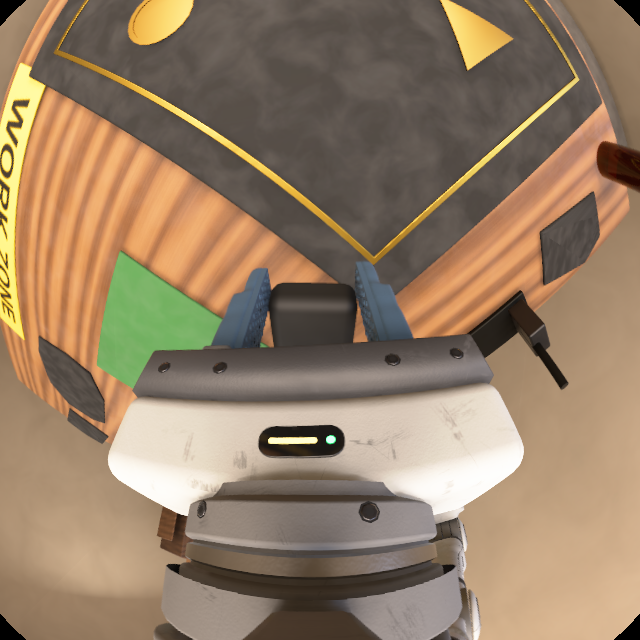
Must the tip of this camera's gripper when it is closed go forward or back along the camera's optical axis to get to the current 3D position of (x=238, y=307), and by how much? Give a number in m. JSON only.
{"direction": "back", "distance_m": 0.041}

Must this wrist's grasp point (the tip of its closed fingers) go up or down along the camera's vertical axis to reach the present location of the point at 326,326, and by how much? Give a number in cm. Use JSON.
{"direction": "down", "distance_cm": 3.0}

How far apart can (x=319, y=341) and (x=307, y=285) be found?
0.034 meters

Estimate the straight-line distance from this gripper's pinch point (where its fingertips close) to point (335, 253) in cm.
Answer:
15.4

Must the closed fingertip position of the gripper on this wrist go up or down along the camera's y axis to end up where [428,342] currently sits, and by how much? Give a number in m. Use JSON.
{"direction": "down", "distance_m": 0.033}

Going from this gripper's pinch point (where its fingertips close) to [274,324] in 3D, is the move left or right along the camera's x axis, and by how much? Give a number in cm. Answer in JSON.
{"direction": "left", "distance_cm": 2.2}

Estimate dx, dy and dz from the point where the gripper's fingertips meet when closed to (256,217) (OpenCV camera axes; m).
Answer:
(-0.067, -0.090, 0.113)

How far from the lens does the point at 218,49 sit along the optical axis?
0.149 metres

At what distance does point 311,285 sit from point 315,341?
0.033 metres

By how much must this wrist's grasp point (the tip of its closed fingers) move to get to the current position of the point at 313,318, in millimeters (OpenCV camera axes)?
(1, 25, -16)

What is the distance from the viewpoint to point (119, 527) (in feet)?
3.760

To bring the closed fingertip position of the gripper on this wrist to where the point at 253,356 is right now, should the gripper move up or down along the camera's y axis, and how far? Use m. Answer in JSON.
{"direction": "down", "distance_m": 0.037}

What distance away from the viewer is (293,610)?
0.019 m

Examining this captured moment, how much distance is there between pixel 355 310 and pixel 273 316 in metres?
0.046

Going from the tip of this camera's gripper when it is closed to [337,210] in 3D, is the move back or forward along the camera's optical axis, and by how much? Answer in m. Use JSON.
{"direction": "forward", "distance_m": 0.110}

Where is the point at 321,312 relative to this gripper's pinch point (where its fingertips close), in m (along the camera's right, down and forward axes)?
(0.006, 0.022, -0.019)

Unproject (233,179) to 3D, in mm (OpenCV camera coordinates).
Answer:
(-94, -152, 245)

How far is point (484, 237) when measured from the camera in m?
0.300

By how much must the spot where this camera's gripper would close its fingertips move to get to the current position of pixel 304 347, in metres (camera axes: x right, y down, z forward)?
(0.000, 0.034, -0.083)

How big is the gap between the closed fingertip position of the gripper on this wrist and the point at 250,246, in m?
0.180
